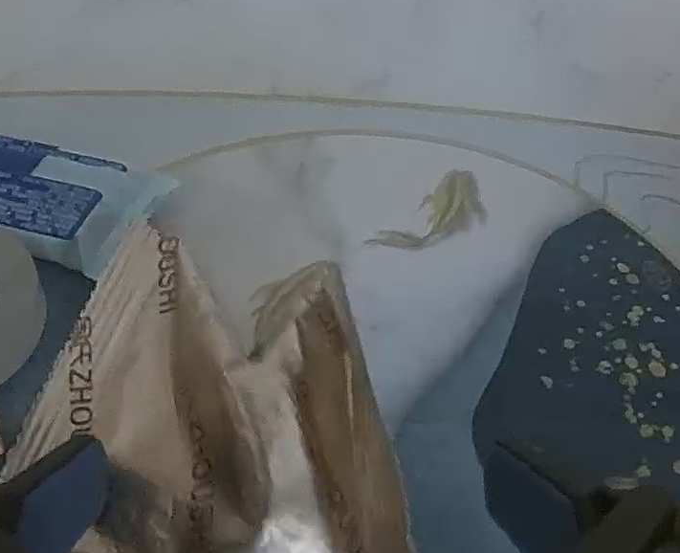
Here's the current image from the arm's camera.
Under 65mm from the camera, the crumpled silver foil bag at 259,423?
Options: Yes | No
No

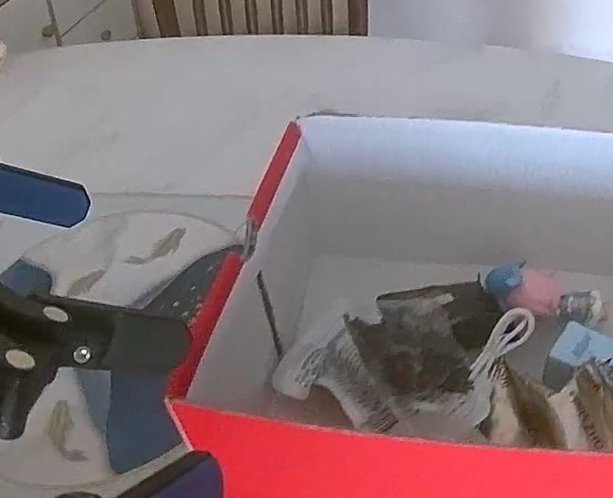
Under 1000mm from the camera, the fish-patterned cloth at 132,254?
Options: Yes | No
Yes

